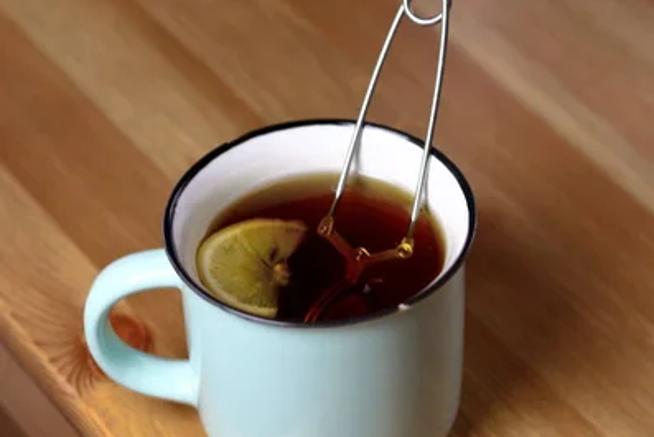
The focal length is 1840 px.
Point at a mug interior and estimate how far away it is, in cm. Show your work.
Position in the image: (310, 160)
Edges: (172, 193), (465, 180)
Size in the image = √((465 - 172)² + (193 - 180)²) = 293 px
Real size ≈ 8.4 cm
Distance from the camera = focal length · real size / size in the image = 1840 · 8.4 / 293 = 52.8 cm
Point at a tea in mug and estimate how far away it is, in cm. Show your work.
Position in the image: (305, 261)
Edges: (198, 258), (442, 241)
Size in the image = √((442 - 198)² + (258 - 241)²) = 245 px
Real size ≈ 6.9 cm
Distance from the camera = focal length · real size / size in the image = 1840 · 6.9 / 245 = 51.8 cm
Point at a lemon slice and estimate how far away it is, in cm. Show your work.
Position in the image: (249, 263)
Edges: (213, 294), (300, 221)
Size in the image = √((300 - 213)² + (294 - 221)²) = 114 px
Real size ≈ 3.1 cm
Distance from the camera = focal length · real size / size in the image = 1840 · 3.1 / 114 = 50.0 cm
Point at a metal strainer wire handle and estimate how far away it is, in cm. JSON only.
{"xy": [430, 129], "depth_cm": 50.4}
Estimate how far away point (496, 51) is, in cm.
68.6
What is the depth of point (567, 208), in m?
0.63
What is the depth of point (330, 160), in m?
0.54
